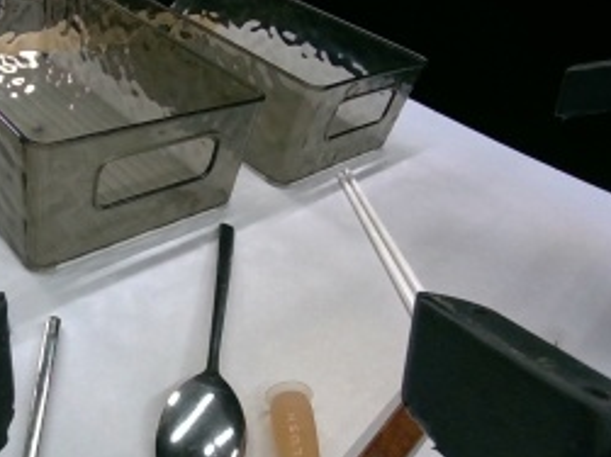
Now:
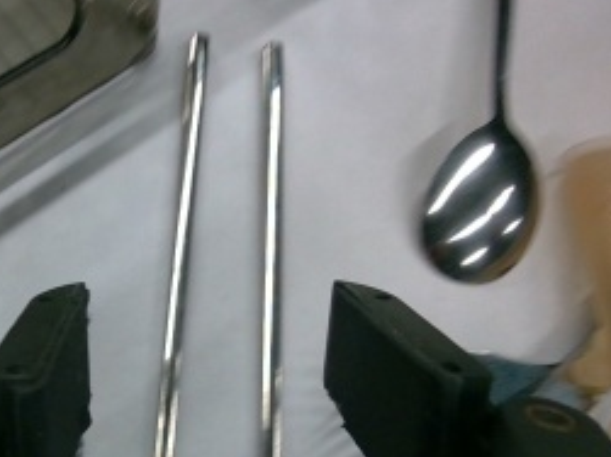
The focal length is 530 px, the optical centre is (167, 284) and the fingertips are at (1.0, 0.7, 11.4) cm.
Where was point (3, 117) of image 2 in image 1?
out of view
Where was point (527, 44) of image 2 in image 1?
[245, 325]
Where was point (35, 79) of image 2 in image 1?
out of view
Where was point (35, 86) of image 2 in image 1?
out of view
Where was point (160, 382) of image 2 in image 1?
out of view
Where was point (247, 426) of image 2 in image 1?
out of view
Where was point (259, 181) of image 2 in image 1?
[29, 415]
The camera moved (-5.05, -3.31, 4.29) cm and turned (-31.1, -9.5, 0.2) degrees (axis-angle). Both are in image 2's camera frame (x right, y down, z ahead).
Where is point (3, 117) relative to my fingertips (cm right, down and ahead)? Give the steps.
Same point in image 1: out of view, so can't triangulate
Depth by eye ≈ 15.8 cm
Right of the camera = (x − centre x) × depth / focal length = (3 − 167) × 15.8 / 530 = -4.9 cm
Down from the camera = (y − centre y) × depth / focal length = (117 − 284) × 15.8 / 530 = -5.0 cm
From the fingertips = (right, down, depth) − fingertips = (-4.9, -5.0, 15.8) − (1.0, 0.7, 11.4) = (-5.9, -5.7, 4.4) cm
Between the fingers? no
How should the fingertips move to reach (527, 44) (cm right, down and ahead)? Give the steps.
Same point in image 1: (245, 325)
Lens distortion: small
Without the rotation = (245, 325) rotated by (31.1, 9.5, -0.2) degrees = (355, 11)
Shift in x = 355 − 527 = -172 px
Pixels from centre = 355 − 167 = 188 px
Depth = (focal length × move right − pixels from centre × move ahead) / shift = (530 × (-5.05) − 188 × 4.29) / (-172) = (-2676.5 − 806.52) / (-172) = -3483.02 / (-172) = 20.3 cm
Right of the camera ≈ 13.9 cm
Down from the camera ≈ -9.3 cm
From the fingertips = (right, down, depth) − fingertips = (13.9, -9.3, 20.3) − (1.0, 0.7, 11.4) = (12.9, -10.0, 8.9) cm
Between the fingers? no
